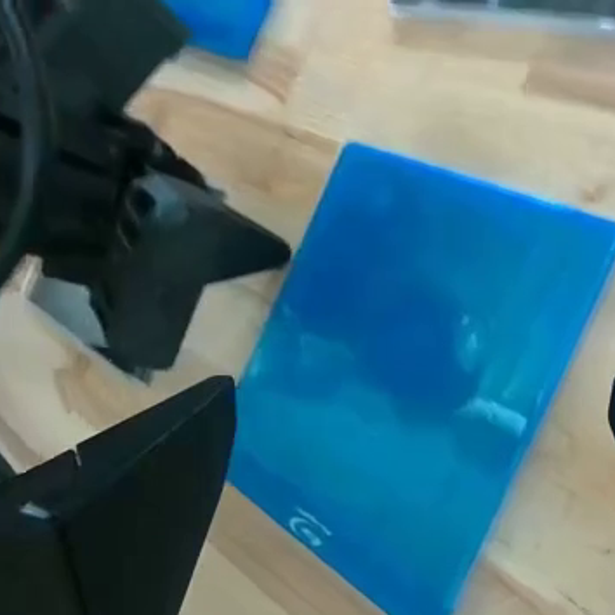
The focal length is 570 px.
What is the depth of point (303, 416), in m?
0.26
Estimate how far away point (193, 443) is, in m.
0.09
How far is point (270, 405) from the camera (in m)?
0.27
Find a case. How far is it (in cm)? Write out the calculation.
Pixel: (438, 433)
Edge pixels: (319, 557), (490, 184)
Span in pixels = √((490 - 319)² + (557 - 184)²) = 410 px
True span ≈ 17.3 cm
Depth = focal length × true span / span in pixels = 570 × 17.3 / 410 = 24.1 cm
